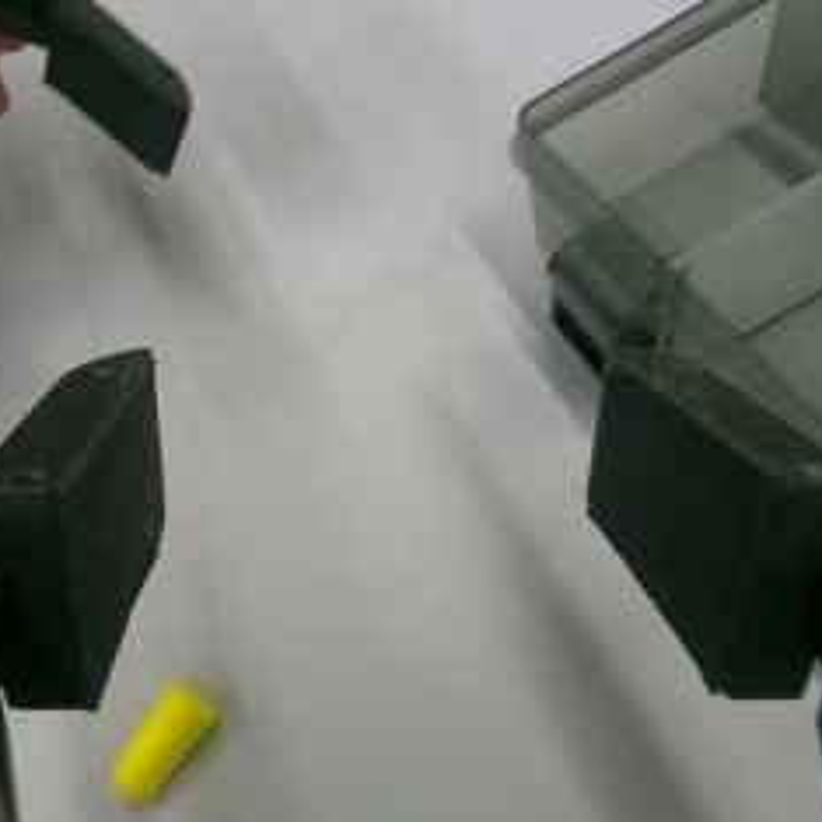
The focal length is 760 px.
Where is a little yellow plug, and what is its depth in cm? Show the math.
Location: (180, 722)
Edges: (120, 791), (198, 693)
Size in pixels = √((198 - 120)² + (791 - 693)²) = 125 px
Real size ≈ 2.4 cm
Distance from the camera = focal length × real size / size in pixels = 760 × 2.4 / 125 = 14.6 cm
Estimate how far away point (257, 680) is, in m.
0.161
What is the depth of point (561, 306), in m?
0.162
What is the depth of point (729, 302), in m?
0.145
